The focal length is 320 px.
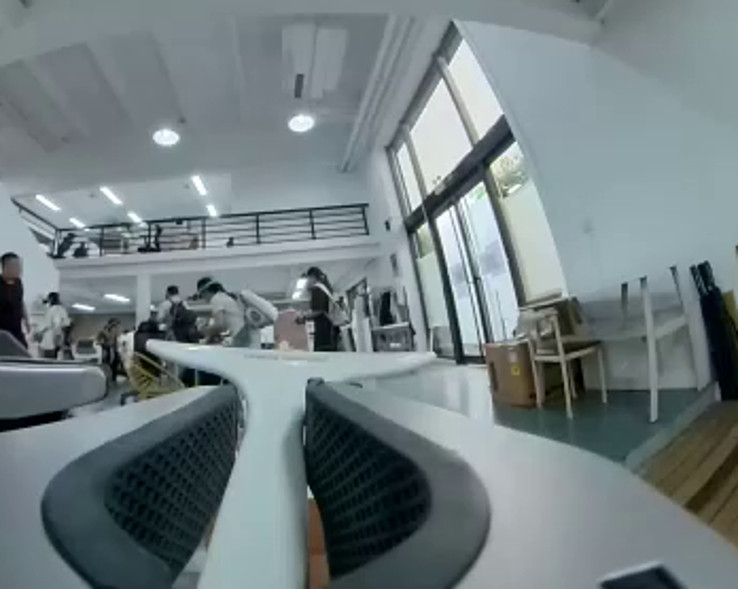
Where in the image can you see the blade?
[278,365]

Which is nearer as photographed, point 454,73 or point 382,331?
point 454,73

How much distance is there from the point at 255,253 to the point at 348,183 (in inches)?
109.97

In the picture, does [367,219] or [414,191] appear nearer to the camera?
[414,191]

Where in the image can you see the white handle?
(238,573)

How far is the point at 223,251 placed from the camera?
610.8 centimetres

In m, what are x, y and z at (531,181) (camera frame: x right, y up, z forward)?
(1.782, 1.118, 3.278)

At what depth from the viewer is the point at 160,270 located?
222.55 inches

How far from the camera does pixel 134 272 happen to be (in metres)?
5.473

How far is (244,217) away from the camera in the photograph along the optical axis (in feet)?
21.078

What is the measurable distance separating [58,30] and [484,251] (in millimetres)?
4747

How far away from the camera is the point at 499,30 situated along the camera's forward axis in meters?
2.530

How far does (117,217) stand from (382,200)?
6247 mm

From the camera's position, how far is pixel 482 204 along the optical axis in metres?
4.138

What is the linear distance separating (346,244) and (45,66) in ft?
22.975

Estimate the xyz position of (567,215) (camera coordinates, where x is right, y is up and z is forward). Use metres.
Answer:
(1.691, 0.584, 2.584)

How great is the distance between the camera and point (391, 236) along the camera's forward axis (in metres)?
6.351

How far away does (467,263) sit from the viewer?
4.639 meters

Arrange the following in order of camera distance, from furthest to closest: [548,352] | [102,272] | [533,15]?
[102,272]
[548,352]
[533,15]
